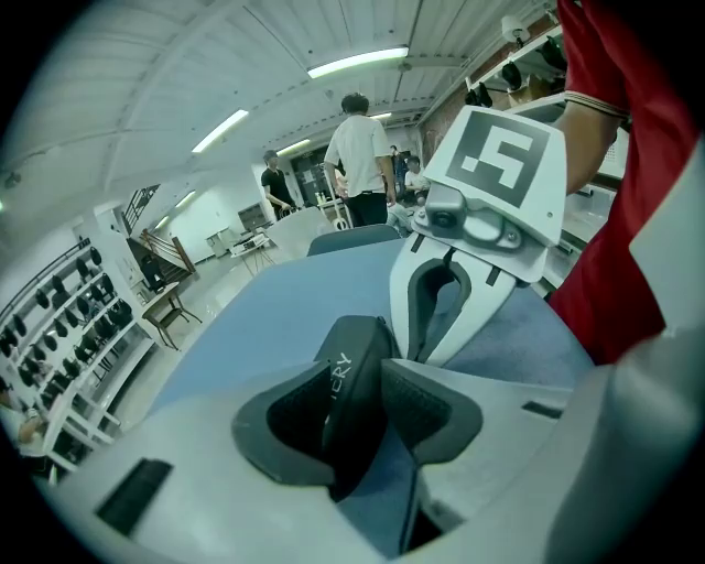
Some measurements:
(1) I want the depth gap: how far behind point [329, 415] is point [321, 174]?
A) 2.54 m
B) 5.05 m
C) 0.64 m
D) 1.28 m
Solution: B
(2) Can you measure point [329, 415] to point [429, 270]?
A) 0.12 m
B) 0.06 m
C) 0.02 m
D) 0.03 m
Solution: A
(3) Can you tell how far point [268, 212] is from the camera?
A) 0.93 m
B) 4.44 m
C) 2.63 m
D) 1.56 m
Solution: B
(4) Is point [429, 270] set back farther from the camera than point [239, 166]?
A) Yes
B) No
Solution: B
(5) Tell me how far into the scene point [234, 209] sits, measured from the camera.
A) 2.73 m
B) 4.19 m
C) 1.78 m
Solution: B
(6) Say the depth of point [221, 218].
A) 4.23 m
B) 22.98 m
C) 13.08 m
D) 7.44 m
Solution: A
